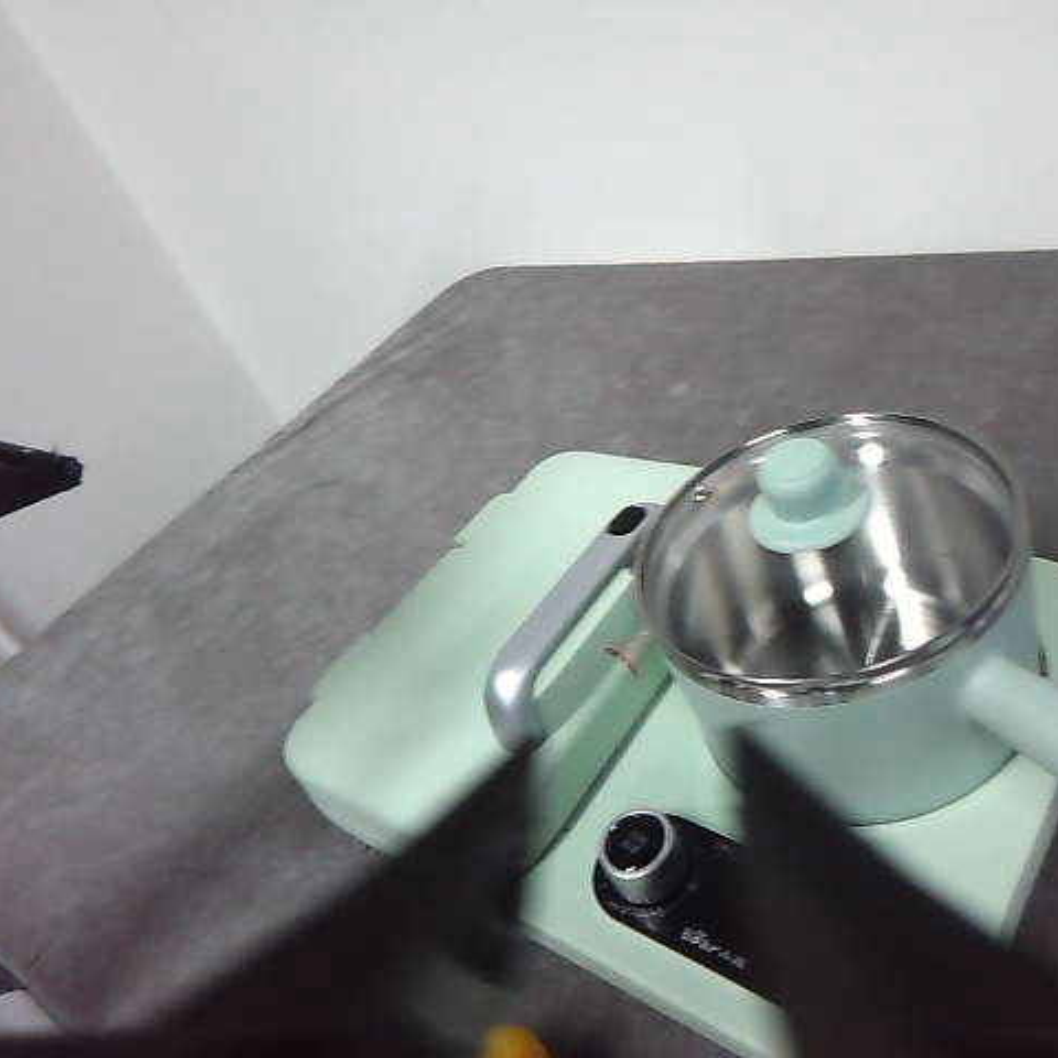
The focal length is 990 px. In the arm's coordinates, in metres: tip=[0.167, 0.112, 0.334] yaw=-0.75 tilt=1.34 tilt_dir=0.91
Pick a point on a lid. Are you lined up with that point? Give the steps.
Lid: at (856, 574)
Going straight down, the gripper lands: below the image
Gap right in the image ≈ 0.030 m
Gap up in the image ≈ 0.215 m
Image right, in the arm's axes = (cos(yaw), sin(yaw)) = (cos(-0.75), sin(-0.75)) = (0.732, -0.682)
Image up, in the arm's axes = (-sin(yaw), cos(yaw)) = (0.682, 0.732)
Move = gap right * image right + gap up * image up = 0.030 * (0.732, -0.682) + 0.215 * (0.682, 0.732) = (0.169, 0.137) m
Target = tip + move = (0.167, 0.112) + (0.169, 0.137) = (0.336, 0.249) m
Length of the move = sqrt(0.169^2 + 0.137^2) = 0.218 m
Lined up (within 0.02 m)? 0.218 >= 0.02, so no
